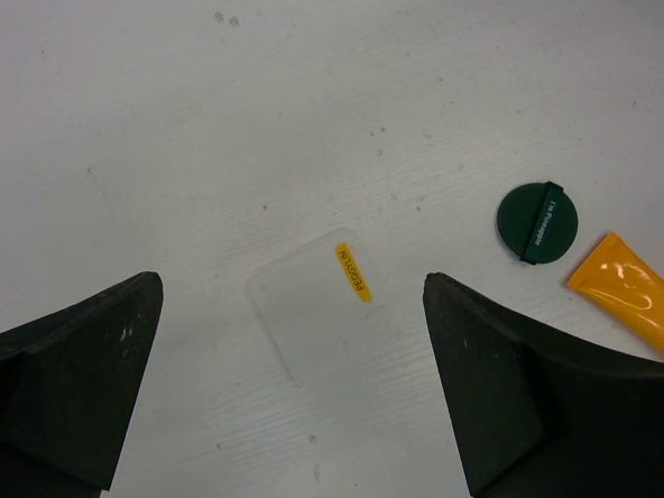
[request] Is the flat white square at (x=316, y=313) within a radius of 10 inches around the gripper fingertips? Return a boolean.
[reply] true
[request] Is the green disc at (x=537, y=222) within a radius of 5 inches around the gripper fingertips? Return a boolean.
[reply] false
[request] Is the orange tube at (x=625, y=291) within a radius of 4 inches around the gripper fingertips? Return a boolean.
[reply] false
